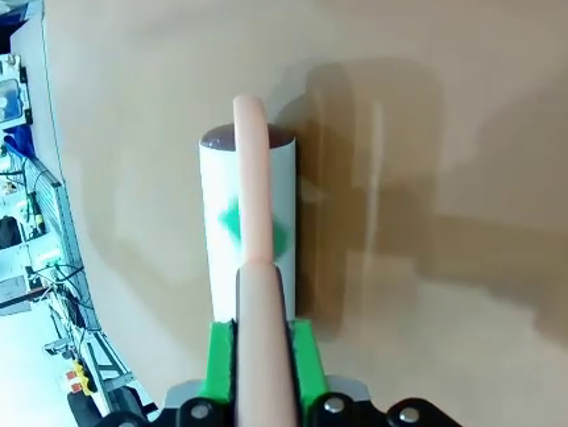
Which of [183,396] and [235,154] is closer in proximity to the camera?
[183,396]

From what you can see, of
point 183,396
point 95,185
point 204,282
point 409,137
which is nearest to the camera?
point 183,396

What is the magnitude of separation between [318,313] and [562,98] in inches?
6.31

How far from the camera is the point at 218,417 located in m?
0.106

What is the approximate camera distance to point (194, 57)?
10.86 inches

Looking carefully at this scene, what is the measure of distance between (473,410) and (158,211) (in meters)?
0.288

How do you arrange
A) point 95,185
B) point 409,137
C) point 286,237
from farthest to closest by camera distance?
point 95,185, point 286,237, point 409,137

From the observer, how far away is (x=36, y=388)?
10.090 ft

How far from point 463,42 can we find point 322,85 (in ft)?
0.233

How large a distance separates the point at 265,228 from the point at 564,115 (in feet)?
0.345

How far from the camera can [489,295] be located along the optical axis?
0.510 feet

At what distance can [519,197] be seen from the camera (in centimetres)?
13.8

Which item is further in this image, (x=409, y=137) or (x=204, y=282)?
(x=204, y=282)

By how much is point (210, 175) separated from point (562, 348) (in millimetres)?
146

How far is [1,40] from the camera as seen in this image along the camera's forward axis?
123.42 inches

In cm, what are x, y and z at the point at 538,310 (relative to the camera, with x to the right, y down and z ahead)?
(8.5, 3.1, 14.1)

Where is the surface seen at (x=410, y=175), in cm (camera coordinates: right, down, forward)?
(4.7, -1.4, 17.3)

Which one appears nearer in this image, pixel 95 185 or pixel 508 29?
pixel 508 29

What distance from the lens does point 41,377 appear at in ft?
10.221

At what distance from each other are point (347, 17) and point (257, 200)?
81 millimetres

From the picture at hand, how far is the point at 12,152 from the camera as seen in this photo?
2.081 metres

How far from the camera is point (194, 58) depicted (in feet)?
0.907

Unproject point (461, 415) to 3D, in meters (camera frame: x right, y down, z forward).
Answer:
(0.075, 0.083, 0.176)
